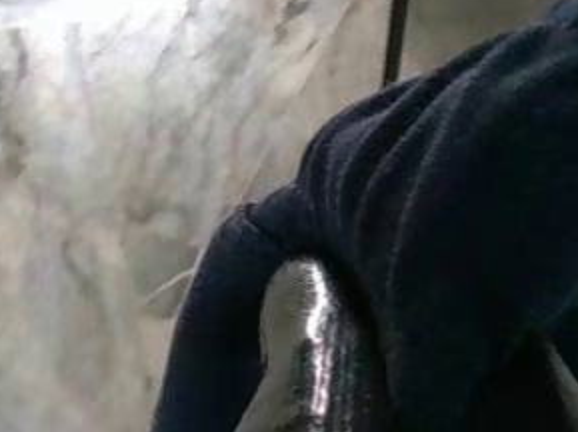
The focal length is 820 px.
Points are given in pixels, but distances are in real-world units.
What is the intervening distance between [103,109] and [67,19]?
0.16 meters

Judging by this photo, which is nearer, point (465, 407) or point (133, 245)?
point (465, 407)

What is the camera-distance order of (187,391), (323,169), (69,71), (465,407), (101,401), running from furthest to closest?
(69,71), (101,401), (187,391), (323,169), (465,407)

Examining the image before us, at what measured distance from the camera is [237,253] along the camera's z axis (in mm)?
110

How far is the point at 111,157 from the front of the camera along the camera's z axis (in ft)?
3.08

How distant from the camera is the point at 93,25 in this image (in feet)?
3.47

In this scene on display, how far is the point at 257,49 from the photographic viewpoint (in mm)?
1062

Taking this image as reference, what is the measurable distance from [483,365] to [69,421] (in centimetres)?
75.1

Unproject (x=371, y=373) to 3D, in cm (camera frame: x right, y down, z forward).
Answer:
(0.7, 1.3, 6.5)

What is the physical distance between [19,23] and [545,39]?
1.07m

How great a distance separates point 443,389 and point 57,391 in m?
0.76

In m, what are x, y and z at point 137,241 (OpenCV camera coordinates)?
(-0.162, 0.027, 0.877)

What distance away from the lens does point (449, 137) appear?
0.07 metres

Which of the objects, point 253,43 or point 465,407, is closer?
point 465,407

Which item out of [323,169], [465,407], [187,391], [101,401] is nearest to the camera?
[465,407]

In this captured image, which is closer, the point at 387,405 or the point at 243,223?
the point at 387,405

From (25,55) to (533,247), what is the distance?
1.03 m

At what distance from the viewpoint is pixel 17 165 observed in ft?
3.02

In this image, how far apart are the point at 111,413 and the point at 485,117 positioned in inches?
29.44

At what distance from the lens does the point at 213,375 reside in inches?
4.35

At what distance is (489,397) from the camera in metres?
0.06

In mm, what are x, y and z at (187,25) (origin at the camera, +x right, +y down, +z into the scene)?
(-133, -251, 1076)

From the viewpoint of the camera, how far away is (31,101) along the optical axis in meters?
0.98
